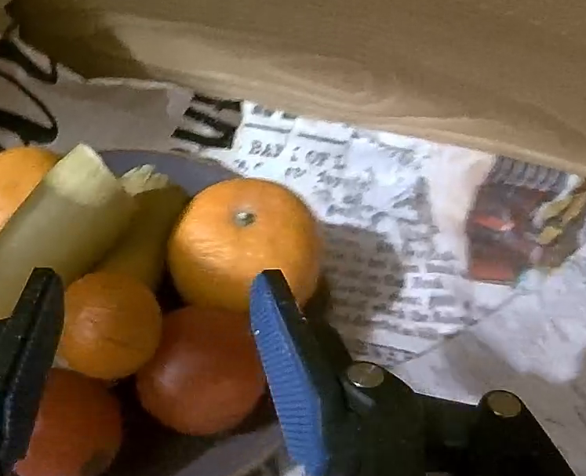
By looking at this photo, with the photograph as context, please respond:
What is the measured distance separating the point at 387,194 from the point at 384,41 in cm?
9.5

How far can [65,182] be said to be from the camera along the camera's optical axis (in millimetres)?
163

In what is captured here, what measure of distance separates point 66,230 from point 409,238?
197 mm

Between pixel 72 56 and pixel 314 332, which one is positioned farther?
pixel 72 56

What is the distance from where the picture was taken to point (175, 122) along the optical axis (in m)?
0.290

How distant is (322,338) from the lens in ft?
0.328

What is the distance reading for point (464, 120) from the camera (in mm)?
287

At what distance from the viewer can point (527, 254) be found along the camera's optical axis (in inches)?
11.43

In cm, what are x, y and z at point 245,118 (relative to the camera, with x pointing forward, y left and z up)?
(31.1, 3.0, 7.8)

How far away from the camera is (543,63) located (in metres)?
0.245

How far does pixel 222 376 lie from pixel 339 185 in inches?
6.88

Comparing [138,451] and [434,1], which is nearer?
[138,451]

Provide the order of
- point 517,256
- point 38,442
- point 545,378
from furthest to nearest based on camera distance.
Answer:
point 517,256
point 545,378
point 38,442

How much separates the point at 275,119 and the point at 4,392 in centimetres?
26.4

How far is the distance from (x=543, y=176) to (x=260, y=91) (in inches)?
7.92

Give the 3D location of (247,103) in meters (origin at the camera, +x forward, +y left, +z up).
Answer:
(0.309, 0.028, 0.087)

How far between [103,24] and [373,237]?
22.2 centimetres

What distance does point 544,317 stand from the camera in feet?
0.862

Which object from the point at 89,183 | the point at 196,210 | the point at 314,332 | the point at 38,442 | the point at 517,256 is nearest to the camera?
the point at 314,332

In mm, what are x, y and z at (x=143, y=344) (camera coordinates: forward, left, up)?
(151, 47, -36)

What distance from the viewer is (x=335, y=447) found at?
75 mm

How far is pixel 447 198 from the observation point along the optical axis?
0.999ft

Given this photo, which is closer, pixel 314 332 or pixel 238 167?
pixel 314 332
